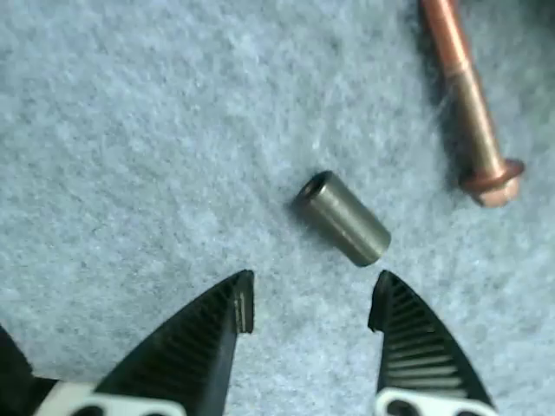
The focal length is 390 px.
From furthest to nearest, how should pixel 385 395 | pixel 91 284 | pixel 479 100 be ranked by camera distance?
pixel 91 284
pixel 479 100
pixel 385 395

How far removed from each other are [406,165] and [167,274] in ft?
0.341

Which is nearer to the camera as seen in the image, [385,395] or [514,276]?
[385,395]

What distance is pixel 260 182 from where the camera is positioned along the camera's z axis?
0.144 m

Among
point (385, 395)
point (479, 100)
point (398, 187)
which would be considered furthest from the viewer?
point (398, 187)

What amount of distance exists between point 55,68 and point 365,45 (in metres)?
0.101

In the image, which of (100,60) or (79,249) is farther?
(79,249)

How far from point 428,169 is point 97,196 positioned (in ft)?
0.402

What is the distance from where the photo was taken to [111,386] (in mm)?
78

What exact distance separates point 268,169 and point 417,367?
3.24 inches

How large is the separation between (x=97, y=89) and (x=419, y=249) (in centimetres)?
13.0

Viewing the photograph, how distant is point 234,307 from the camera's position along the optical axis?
0.364 ft

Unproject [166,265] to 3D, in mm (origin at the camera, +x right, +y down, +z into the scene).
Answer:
(-49, 23, 160)

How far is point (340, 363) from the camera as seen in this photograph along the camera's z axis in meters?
0.181

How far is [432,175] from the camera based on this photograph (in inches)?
5.54

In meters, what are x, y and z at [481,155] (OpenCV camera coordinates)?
(0.063, -0.017, 0.127)

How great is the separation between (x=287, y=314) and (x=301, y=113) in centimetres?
8.6

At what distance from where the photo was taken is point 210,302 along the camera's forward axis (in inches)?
4.21

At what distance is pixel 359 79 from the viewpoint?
127mm

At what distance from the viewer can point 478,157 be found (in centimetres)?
12.8

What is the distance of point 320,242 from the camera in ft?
0.505

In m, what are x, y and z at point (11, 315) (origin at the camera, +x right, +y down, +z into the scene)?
(-0.123, 0.047, 0.173)
